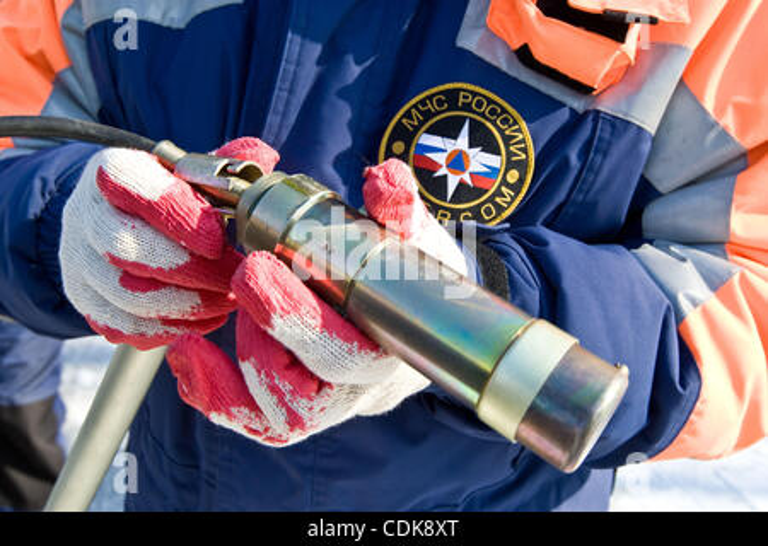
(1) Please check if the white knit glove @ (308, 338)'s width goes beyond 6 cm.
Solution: Yes.
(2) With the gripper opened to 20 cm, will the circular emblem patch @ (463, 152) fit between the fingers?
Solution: Yes.
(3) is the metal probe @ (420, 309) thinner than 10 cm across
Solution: Yes.
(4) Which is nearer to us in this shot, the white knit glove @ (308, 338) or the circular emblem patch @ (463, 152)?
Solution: The white knit glove.
